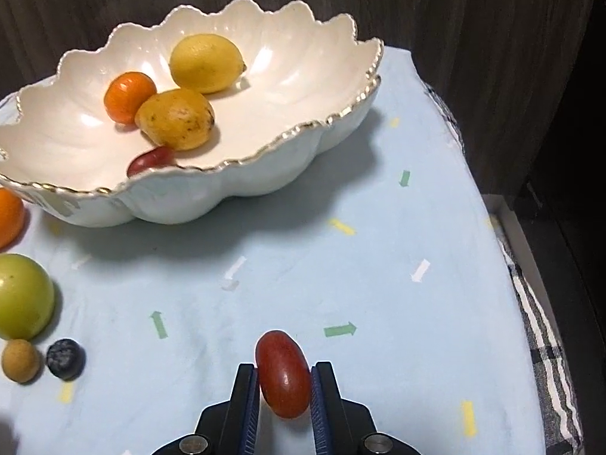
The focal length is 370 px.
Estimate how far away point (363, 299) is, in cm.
17.7
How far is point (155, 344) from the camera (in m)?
0.17
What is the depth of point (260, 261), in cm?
19.4
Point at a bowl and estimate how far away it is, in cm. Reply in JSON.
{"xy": [306, 88], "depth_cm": 27.1}
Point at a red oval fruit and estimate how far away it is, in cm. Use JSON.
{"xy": [283, 371], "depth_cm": 11.1}
